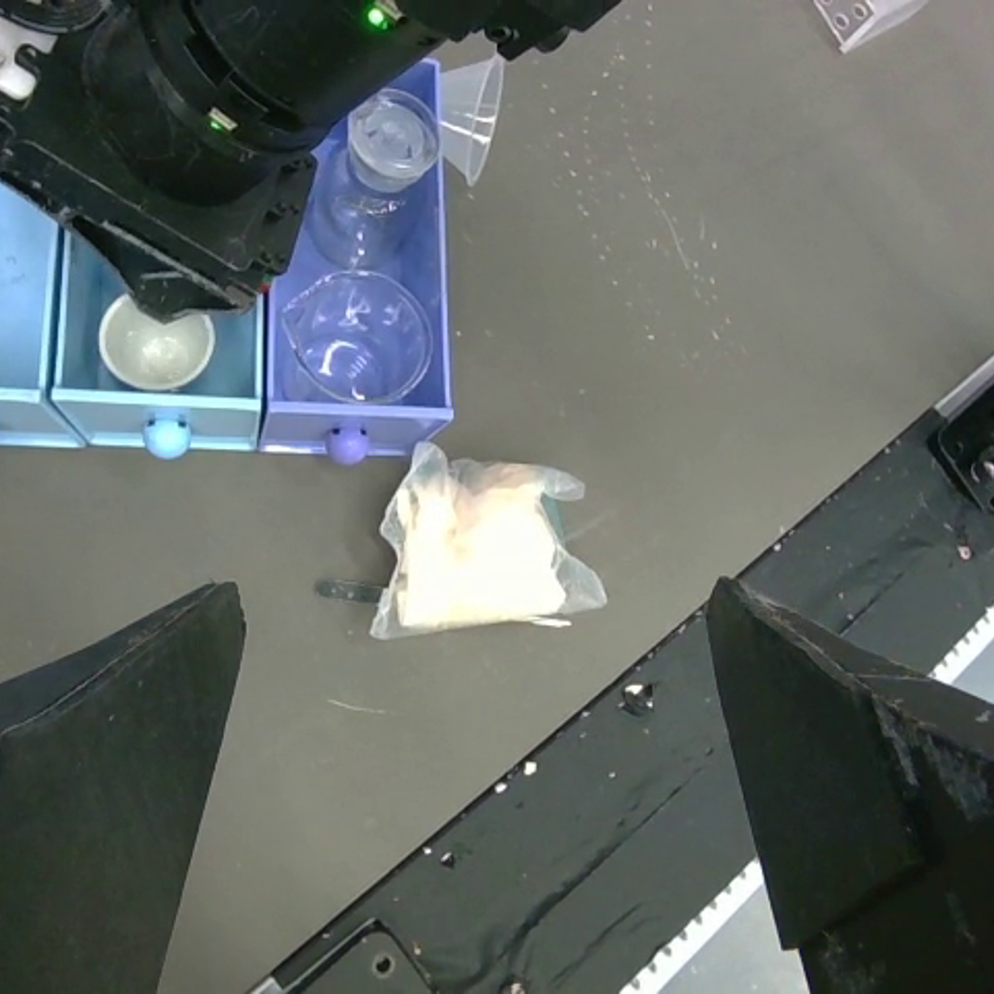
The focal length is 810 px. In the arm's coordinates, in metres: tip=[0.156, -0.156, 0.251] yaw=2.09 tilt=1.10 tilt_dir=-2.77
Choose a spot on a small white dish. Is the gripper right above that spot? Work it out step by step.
Small white dish: at (154, 357)
Going straight down, the gripper lands at: (333, 640)
Offset right in the picture ≈ -0.084 m
Offset up in the picture ≈ 0.116 m
Picture right, in the arm's axes = (cos(yaw), sin(yaw)) = (cos(2.09), sin(2.09)) = (-0.496, 0.868)
Picture up, in the arm's axes = (-sin(yaw), cos(yaw)) = (-0.868, -0.496)
Move = offset right × picture right + offset up × picture up = -0.084 × (-0.496, 0.868) + 0.116 × (-0.868, -0.496) = (-0.059, -0.130) m
Target = tip + move = (0.156, -0.156) + (-0.059, -0.130) = (0.097, -0.286) m
Distance to move = √((-0.059)² + (-0.130)²) = 0.143 m
Lined up (within 0.02 m)? 0.143 ≥ 0.02, so no
